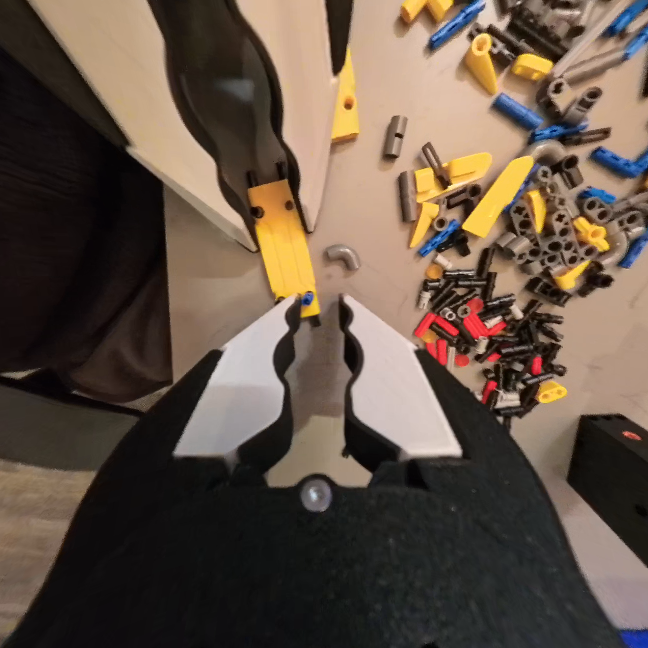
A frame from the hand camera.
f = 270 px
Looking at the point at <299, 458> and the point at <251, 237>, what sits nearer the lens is the point at <251, 237>.
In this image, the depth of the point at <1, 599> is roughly 1436 mm.
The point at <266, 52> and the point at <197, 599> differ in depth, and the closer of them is the point at <197, 599>.
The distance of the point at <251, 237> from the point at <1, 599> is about 2592 mm.
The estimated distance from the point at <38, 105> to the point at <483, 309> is 266 mm.
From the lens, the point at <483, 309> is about 159 mm away.
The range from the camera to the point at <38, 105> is 143 mm.
